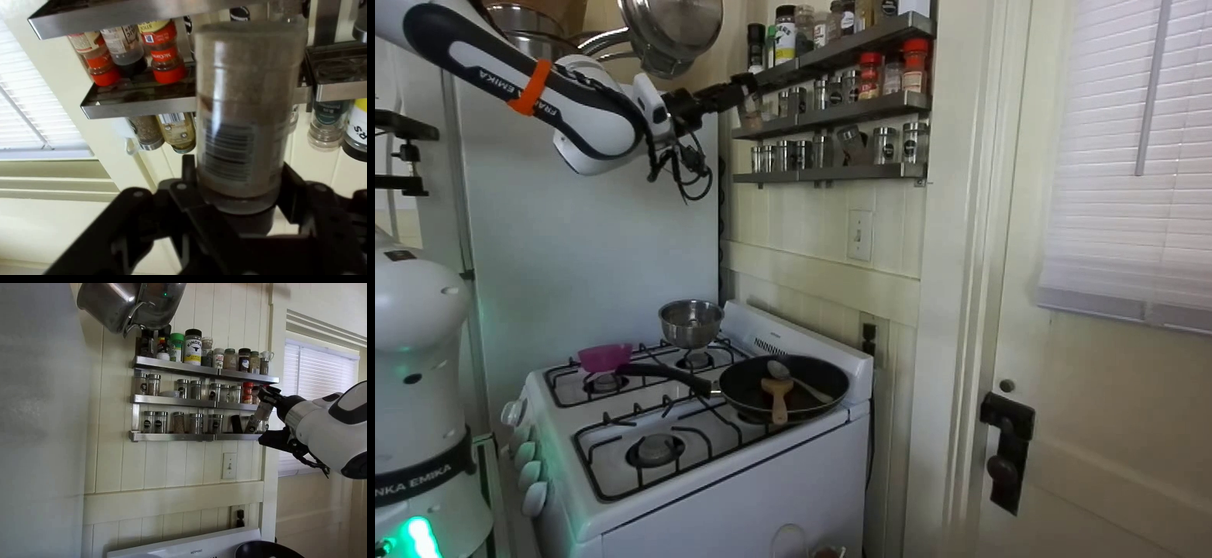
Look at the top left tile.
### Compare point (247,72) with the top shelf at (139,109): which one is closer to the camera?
Point (247,72).

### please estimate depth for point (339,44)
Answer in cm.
36.8 cm.

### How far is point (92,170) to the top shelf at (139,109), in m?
0.492 m.

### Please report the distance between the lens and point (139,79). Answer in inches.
16.2 in.

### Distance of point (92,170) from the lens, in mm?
813 mm.

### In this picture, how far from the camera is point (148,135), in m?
0.427 m.

